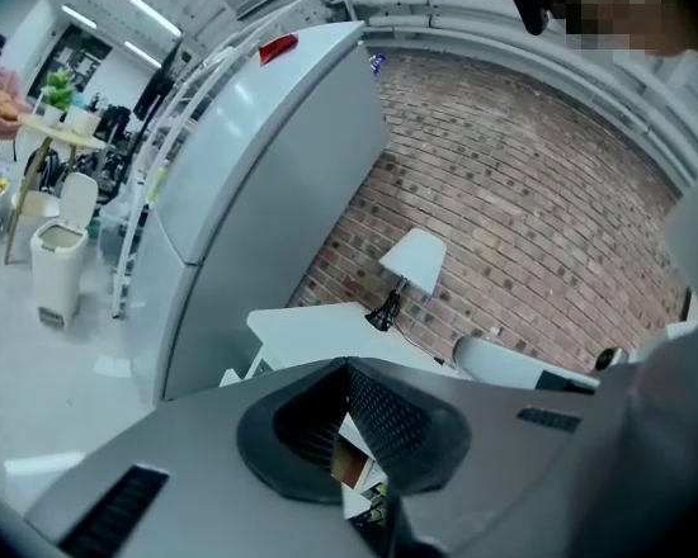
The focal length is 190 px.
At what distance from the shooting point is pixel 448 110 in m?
0.737

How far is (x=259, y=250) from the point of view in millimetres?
567

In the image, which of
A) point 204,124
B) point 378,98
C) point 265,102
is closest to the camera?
point 265,102

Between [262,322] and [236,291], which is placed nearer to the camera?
[262,322]

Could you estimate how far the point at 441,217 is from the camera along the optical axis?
74.4 cm

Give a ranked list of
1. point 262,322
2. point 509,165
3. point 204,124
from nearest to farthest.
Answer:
point 262,322 < point 204,124 < point 509,165

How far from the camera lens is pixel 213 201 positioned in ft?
1.164

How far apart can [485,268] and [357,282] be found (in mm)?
535

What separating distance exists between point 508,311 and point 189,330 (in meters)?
1.126

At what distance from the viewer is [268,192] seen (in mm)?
468

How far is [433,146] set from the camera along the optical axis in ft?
2.507

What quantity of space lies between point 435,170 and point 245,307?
993 mm

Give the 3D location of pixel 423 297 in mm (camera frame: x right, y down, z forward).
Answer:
(299, 76, 751)

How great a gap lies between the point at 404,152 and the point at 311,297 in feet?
2.785

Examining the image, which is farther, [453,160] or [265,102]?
[453,160]

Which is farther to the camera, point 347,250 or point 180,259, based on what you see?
point 347,250

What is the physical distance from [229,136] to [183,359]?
726 millimetres

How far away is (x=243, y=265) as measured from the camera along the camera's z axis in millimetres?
543

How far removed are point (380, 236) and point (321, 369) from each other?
78.5 cm

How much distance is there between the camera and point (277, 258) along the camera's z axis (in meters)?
0.657

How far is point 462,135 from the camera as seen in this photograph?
0.714m

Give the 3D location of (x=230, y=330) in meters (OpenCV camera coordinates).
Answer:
(-0.449, 0.203, 0.655)

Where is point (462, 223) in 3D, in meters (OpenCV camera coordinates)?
(0.472, -0.222, 0.712)
